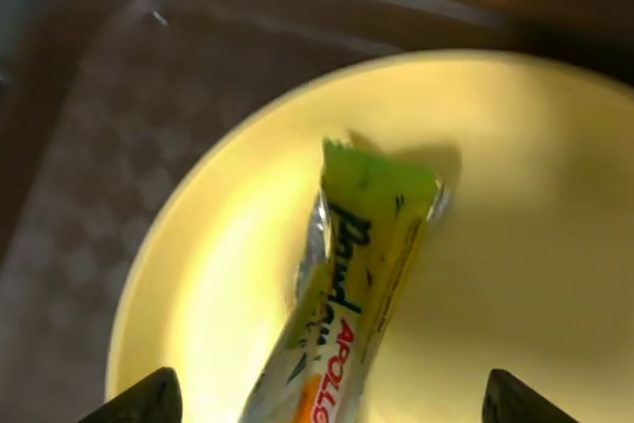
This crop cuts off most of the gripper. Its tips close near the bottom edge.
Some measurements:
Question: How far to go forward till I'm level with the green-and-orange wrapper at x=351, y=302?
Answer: 2.9 centimetres

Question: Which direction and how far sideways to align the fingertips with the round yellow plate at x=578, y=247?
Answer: Right 7.3 centimetres

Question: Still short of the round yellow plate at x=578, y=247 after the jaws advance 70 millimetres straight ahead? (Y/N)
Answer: N

